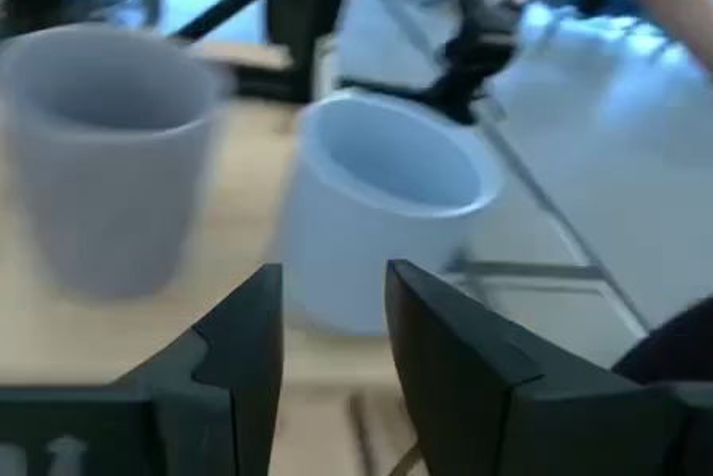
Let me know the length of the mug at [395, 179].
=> About 11.5 centimetres, I think.
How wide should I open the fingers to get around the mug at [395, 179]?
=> Close to 7.7 centimetres.
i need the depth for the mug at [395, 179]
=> Maybe 25.9 centimetres.
